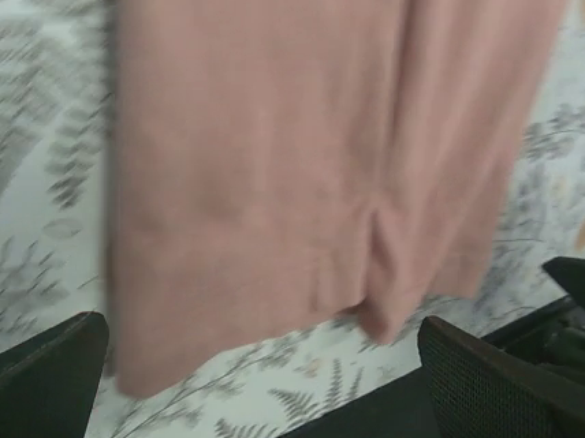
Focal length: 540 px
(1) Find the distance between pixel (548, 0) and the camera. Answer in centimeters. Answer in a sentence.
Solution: The camera sees pixel (548, 0) at a depth of 27.8 cm.
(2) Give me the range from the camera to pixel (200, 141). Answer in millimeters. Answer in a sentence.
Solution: From where the picture was taken, pixel (200, 141) is about 169 mm away.
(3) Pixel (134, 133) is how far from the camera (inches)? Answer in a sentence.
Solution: From the lens, pixel (134, 133) is about 6.0 in away.
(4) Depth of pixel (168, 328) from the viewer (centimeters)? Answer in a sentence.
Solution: The depth of pixel (168, 328) is 18.5 cm.
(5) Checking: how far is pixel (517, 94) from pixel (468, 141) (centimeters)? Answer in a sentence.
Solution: A straight line from pixel (517, 94) to pixel (468, 141) would be 4.1 cm long.
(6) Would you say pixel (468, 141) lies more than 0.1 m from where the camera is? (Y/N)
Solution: Y
